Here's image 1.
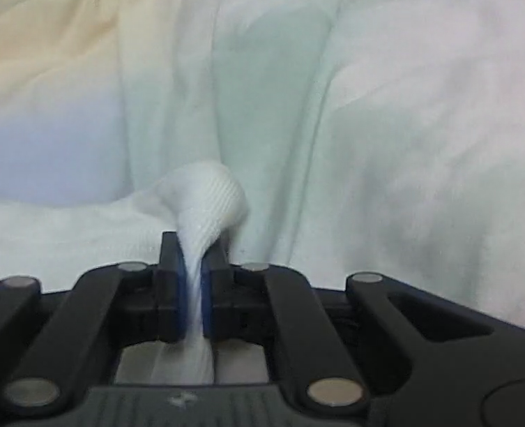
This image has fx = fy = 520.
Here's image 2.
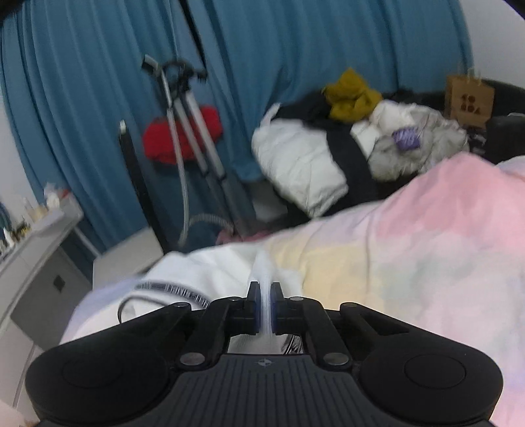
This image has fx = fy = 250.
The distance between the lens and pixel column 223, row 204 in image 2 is 125.5cm.
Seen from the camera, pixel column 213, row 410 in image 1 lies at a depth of 6.0cm.
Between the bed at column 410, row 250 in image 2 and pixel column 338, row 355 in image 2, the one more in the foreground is pixel column 338, row 355 in image 2.
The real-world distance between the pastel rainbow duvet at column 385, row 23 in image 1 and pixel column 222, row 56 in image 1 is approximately 6.9cm.
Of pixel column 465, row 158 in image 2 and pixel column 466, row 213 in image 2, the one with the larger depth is pixel column 465, row 158 in image 2.
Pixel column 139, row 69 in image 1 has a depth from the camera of 23.2cm.
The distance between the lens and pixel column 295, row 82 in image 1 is 18.1cm.
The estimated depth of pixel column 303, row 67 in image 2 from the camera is 105.3cm.
